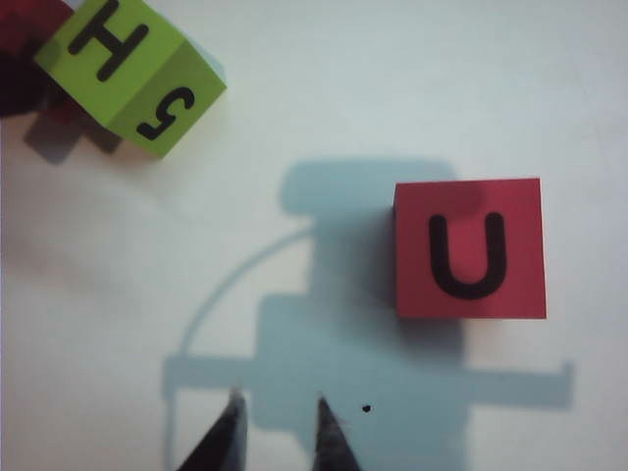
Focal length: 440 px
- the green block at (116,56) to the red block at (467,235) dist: 0.161 meters
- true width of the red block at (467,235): 0.051 meters
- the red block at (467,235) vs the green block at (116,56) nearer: the red block
